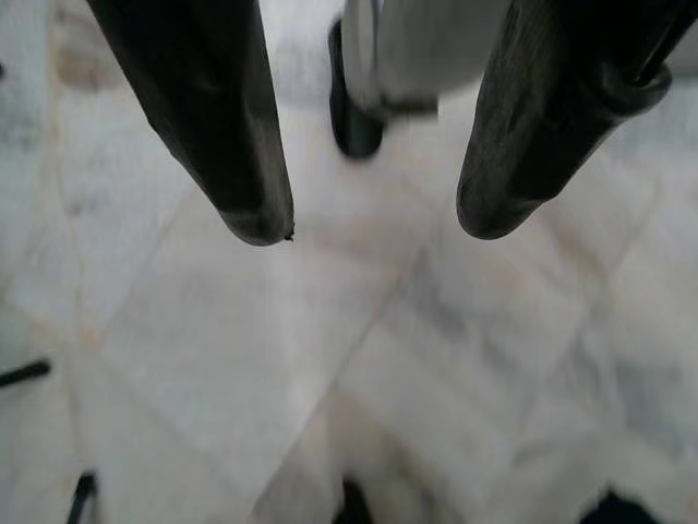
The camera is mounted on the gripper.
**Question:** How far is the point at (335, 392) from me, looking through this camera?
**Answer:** approximately 650 millimetres

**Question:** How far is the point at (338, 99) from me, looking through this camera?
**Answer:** approximately 595 millimetres

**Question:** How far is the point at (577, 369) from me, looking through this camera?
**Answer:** approximately 685 millimetres

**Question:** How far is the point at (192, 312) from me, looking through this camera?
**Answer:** approximately 628 millimetres

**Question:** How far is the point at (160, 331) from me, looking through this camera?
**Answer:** approximately 628 millimetres

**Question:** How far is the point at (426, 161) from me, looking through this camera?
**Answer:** approximately 629 millimetres

